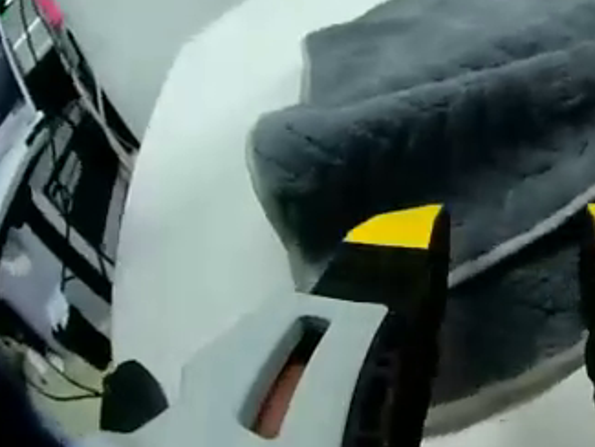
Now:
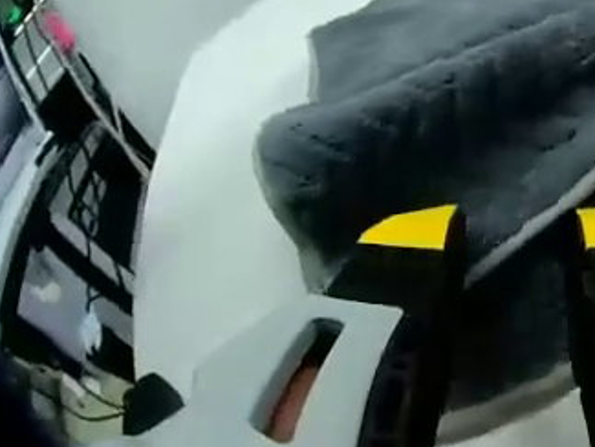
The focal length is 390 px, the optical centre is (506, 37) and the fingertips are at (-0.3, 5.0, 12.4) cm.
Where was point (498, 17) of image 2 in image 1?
[492, 38]
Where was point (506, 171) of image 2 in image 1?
[489, 188]
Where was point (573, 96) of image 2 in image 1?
[555, 132]
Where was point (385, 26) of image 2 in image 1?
[382, 36]
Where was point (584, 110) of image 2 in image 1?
[563, 147]
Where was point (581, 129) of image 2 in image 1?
[557, 163]
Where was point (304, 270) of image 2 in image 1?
[292, 266]
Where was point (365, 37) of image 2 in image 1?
[362, 45]
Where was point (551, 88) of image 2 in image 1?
[536, 122]
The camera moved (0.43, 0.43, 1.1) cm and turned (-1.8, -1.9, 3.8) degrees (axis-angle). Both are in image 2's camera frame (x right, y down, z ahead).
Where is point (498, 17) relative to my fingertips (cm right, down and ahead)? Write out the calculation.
In image 1: (492, 38)
Lens distortion: small
With the camera's turn undone = (492, 38) rotated by (1.8, 1.9, -3.8) degrees = (505, 26)
Disparity in y = 26 - 17 = 9 px, too small to triangulate
Depth by eye ≈ 24.4 cm
Right of the camera = (x - centre x) × depth / focal length = (498 - 506) × 24.4 / 390 = -0.5 cm
Down from the camera = (y - centre y) × depth / focal length = (17 - 37) × 24.4 / 390 = -1.3 cm
Offset = (right, down, depth) - fingertips = (-0.5, -1.3, 24.4) - (-0.3, 5.0, 12.4) = (-0.2, -6.3, 12.0) cm
Between the fingers? no
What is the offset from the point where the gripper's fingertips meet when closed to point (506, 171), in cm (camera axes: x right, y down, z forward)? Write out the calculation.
In image 1: (489, 188)
Lens distortion: small
With the camera's turn undone = (489, 188) rotated by (1.8, 1.9, -3.8) degrees = (512, 174)
Disparity in x = 512 - 506 = 6 px, too small to triangulate
Depth by eye ≈ 13.7 cm
Right of the camera ≈ 0.0 cm
Down from the camera ≈ 4.9 cm
Offset = (right, down, depth) - fingertips = (0.0, 4.9, 13.7) - (-0.3, 5.0, 12.4) = (0.3, -0.1, 1.3) cm
Between the fingers? maybe
